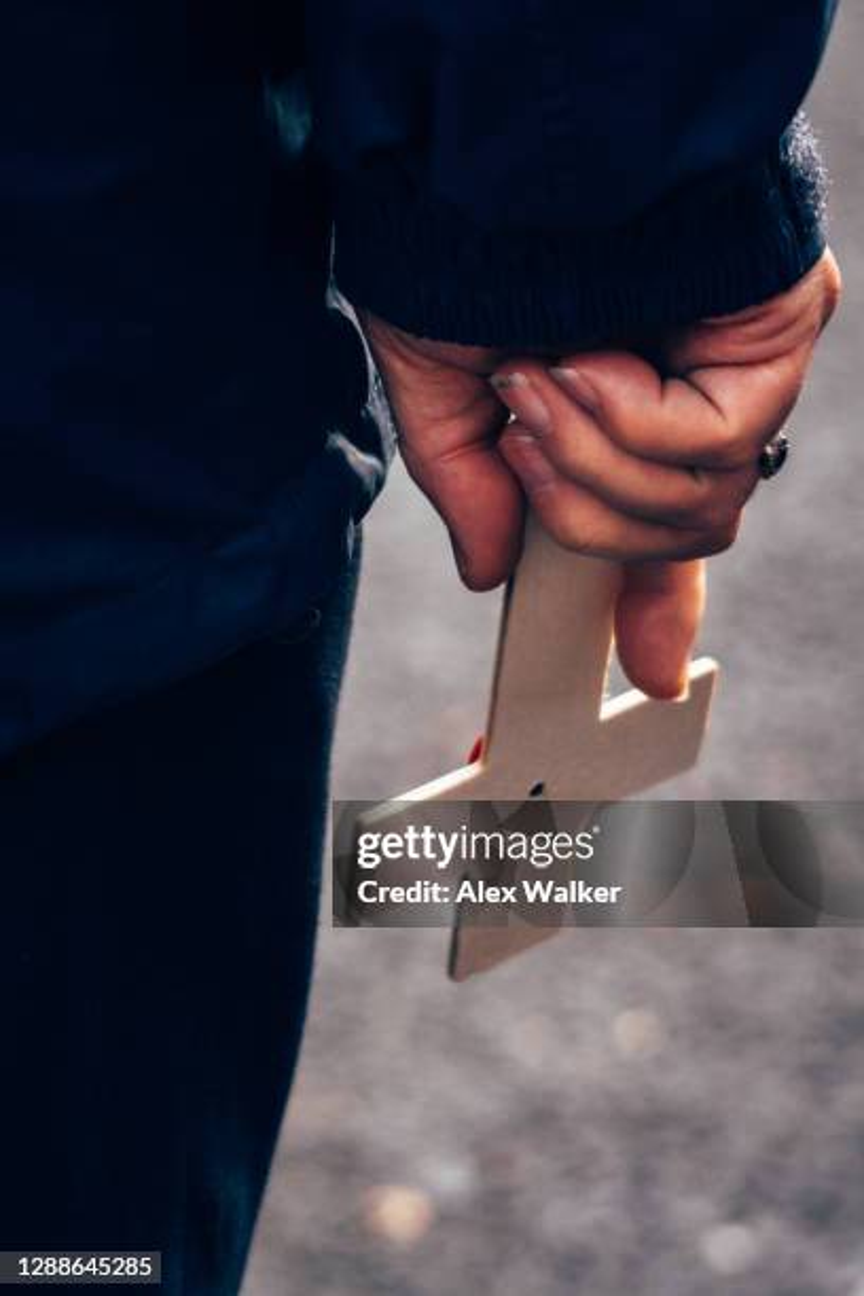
Figure out the length of the jacket cuff. Use cm. Digits only.
10.1
